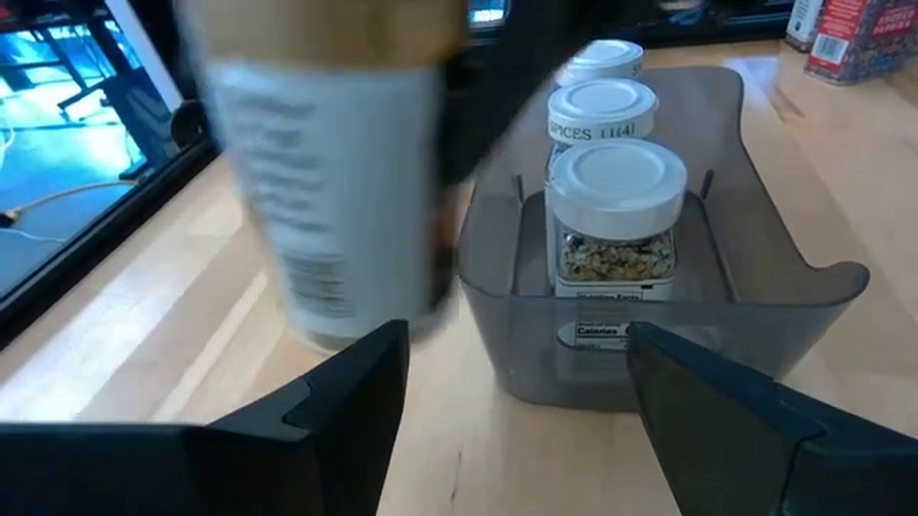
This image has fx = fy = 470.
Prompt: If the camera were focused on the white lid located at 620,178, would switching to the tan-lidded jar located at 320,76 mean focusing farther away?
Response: No

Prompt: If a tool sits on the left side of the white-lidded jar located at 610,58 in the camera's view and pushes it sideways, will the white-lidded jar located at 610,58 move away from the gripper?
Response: Yes

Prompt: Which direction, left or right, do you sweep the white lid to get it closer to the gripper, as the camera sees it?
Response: Left

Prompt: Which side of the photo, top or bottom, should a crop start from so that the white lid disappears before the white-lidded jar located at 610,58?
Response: Bottom

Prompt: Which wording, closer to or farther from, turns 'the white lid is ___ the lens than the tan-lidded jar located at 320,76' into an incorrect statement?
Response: Closer to

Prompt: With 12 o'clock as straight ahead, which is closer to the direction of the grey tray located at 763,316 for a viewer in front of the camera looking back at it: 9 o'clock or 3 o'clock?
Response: 9 o'clock

